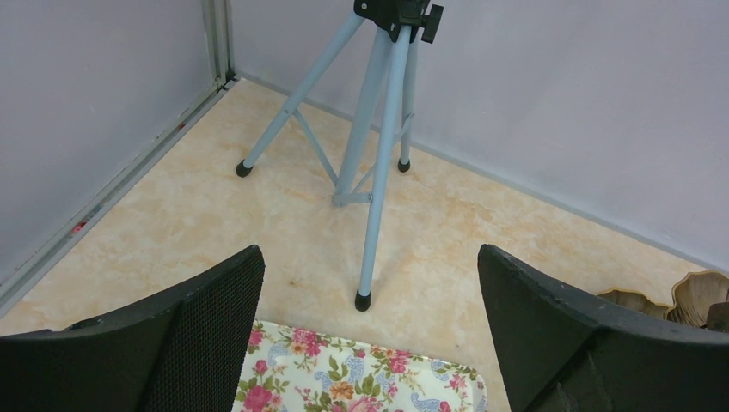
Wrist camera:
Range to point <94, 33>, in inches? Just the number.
16.1
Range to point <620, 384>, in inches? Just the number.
2.6
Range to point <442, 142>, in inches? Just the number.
25.8
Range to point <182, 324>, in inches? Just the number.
3.4
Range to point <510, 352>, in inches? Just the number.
4.6
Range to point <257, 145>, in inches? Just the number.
18.3
